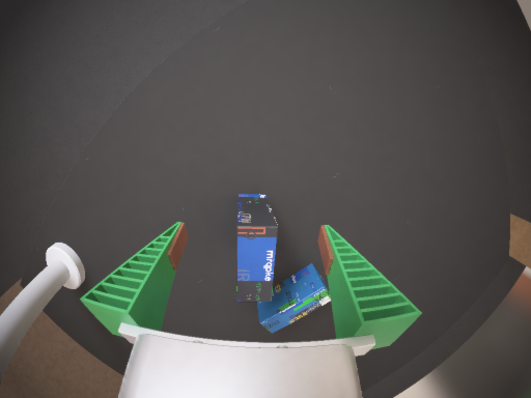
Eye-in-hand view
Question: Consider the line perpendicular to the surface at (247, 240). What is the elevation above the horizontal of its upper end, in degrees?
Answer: 90°

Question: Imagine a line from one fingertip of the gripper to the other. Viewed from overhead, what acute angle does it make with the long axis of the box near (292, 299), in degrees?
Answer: 35°

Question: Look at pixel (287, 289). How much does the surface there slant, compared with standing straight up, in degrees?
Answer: 0°

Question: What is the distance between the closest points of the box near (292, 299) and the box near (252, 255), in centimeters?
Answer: 6.3 cm

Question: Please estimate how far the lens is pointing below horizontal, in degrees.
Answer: 73°

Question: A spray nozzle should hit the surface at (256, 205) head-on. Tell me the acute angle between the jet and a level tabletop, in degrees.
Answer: 0°

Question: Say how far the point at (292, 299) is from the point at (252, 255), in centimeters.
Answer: 13.5 cm

